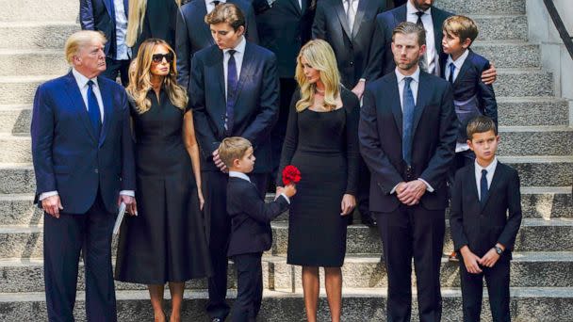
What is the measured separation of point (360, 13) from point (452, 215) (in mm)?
3059

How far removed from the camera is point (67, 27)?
22.8m

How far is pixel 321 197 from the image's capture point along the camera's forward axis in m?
16.9

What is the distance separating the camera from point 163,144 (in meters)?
17.1

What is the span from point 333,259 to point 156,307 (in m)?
1.26

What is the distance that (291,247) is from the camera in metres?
17.0

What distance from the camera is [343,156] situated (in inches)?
672

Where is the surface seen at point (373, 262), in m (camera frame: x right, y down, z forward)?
(0.61, 0.71, 18.08)

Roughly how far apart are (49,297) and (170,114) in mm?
1548

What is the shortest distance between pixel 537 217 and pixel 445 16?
6.37 ft

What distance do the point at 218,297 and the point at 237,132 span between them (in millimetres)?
1131

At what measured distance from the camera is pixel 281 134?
19.4 m

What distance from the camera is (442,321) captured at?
17.5m

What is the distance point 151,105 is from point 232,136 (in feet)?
2.33

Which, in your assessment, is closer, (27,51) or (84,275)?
(84,275)

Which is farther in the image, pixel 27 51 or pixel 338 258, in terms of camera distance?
pixel 27 51

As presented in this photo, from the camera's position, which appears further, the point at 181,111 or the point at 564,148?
the point at 564,148

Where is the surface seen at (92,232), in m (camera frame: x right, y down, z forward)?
(-1.24, 0.46, 16.53)

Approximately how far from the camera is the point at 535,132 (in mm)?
20375

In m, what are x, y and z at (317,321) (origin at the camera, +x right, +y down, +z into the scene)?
(0.21, 1.09, 17.55)

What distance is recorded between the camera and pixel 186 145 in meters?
17.4
